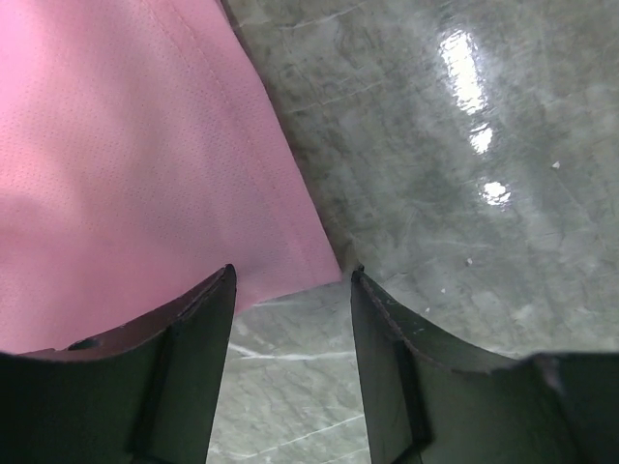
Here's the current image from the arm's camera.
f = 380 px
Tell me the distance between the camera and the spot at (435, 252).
5.7in
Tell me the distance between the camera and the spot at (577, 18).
4.3in
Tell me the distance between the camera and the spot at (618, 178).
5.0in
